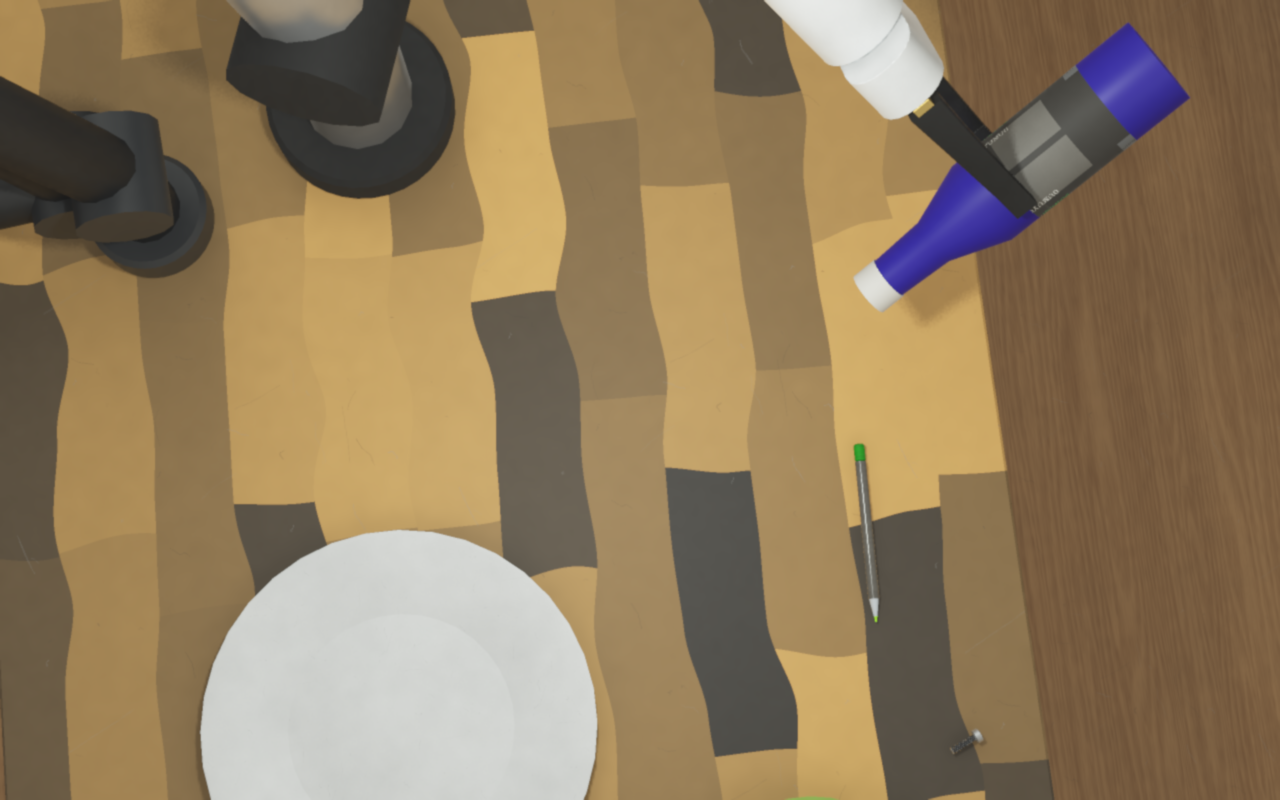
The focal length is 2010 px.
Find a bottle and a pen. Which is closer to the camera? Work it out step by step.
Bottle: pixel (1037, 159), depth: about 122.9 cm
Pen: pixel (866, 527), depth: about 136.9 cm
Comparison: 122.9 < 136.9
Closer to the camera: bottle
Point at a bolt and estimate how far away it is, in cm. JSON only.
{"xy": [968, 741], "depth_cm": 134.4}
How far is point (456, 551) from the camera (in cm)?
135.7
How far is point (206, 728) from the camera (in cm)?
133.4
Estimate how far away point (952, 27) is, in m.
2.24
